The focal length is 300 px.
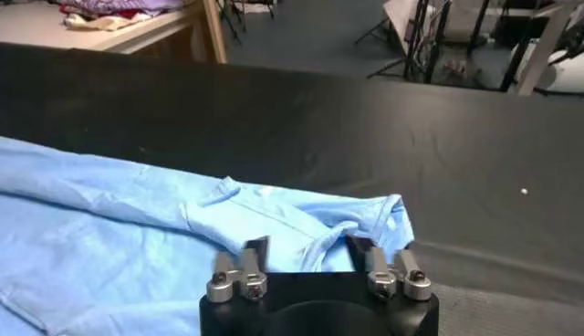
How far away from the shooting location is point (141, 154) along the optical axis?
398mm

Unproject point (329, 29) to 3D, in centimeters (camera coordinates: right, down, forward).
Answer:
(42.5, -169.6, 355.5)

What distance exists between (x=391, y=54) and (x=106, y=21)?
8.625 feet

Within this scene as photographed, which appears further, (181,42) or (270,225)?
(181,42)

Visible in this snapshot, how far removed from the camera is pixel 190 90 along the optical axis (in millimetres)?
537

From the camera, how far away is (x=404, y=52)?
289.6 cm

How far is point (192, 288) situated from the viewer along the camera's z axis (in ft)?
0.855

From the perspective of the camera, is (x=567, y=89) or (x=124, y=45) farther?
(x=567, y=89)

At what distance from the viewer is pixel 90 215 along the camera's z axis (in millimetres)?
311

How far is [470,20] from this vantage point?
332.1 centimetres

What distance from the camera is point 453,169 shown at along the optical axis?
358mm

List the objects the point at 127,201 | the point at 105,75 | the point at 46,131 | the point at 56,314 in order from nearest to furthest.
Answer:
the point at 56,314, the point at 127,201, the point at 46,131, the point at 105,75

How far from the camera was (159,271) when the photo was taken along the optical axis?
0.882 ft

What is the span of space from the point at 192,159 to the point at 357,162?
20.9cm

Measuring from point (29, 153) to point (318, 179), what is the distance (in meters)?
0.362

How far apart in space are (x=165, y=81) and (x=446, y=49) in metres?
3.055

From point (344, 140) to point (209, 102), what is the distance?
0.792ft

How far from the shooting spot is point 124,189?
32.7cm

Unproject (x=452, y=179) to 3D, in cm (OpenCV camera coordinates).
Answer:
(18.2, 0.8, 34.5)

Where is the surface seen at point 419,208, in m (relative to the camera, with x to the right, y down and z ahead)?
(0.131, 0.038, 0.314)

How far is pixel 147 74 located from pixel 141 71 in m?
0.020

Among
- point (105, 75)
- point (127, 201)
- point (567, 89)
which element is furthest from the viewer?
point (567, 89)
